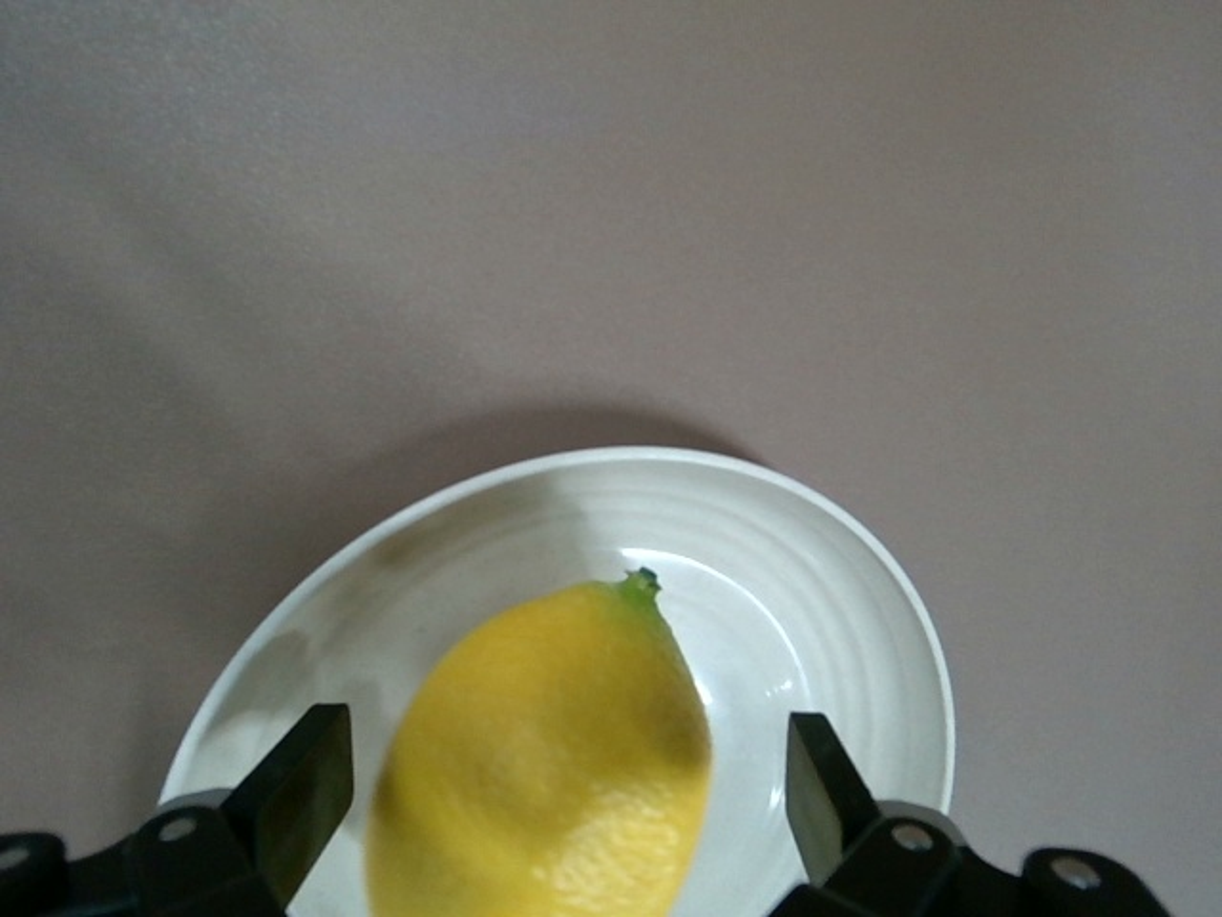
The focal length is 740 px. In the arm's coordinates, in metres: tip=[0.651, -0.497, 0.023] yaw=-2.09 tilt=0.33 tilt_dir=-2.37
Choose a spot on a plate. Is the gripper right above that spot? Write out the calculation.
Plate: pixel (791, 612)
Spot straight below the gripper: (570, 746)
Gap right in the image ≈ 0.065 m
Gap up in the image ≈ 0.017 m
Image right, in the arm's axes = (cos(yaw), sin(yaw)) = (cos(-2.09), sin(-2.09)) = (-0.496, -0.868)
Image up, in the arm's axes = (-sin(yaw), cos(yaw)) = (0.868, -0.496)
Move = gap right × image right + gap up × image up = 0.065 × (-0.496, -0.868) + 0.017 × (0.868, -0.496) = (-0.017, -0.065) m
Target = tip + move = (0.651, -0.497) + (-0.017, -0.065) = (0.634, -0.562) m
Length of the move = √((-0.017)² + (-0.065)²) = 0.067 m
Lined up (within 0.02 m)? 0.067 ≥ 0.02, so no
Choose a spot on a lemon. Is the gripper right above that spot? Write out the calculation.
Lemon: pixel (541, 791)
Spot straight below the gripper: (570, 746)
Gap right in the image ≈ -0.013 m
Gap up in the image ≈ 0.008 m (as if seen from straight overhead; perspective puts the point's pixel below the landing spot)
Image right, in the arm's axes = (cos(yaw), sin(yaw)) = (cos(-2.09), sin(-2.09)) = (-0.496, -0.868)
Image up, in the arm's axes = (-sin(yaw), cos(yaw)) = (0.868, -0.496)
Move = gap right × image right + gap up × image up = -0.013 × (-0.496, -0.868) + 0.008 × (0.868, -0.496) = (0.013, 0.007) m
Target = tip + move = (0.651, -0.497) + (0.013, 0.007) = (0.664, -0.490) m
Length of the move = √(0.013² + 0.007²) = 0.015 m
Lined up (within 0.02 m)? 0.015 < 0.02, so yes
